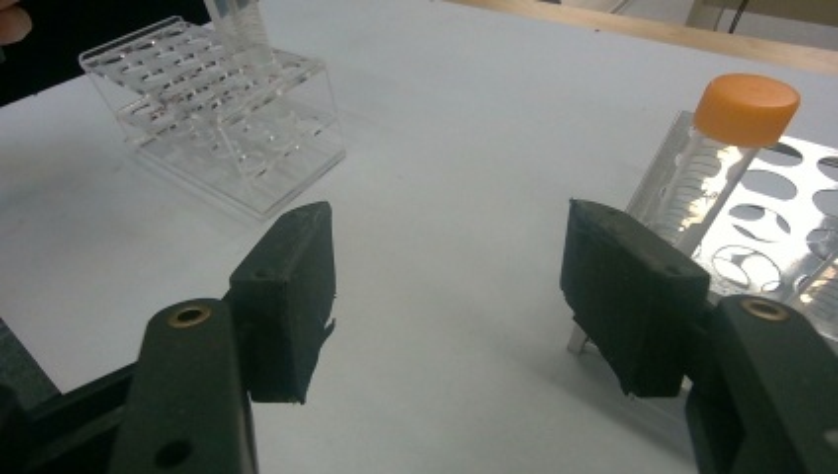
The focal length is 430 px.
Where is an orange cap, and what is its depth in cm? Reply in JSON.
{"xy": [746, 109], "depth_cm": 10.6}
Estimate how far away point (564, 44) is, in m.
0.410
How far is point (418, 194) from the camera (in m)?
0.281
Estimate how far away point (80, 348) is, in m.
0.220
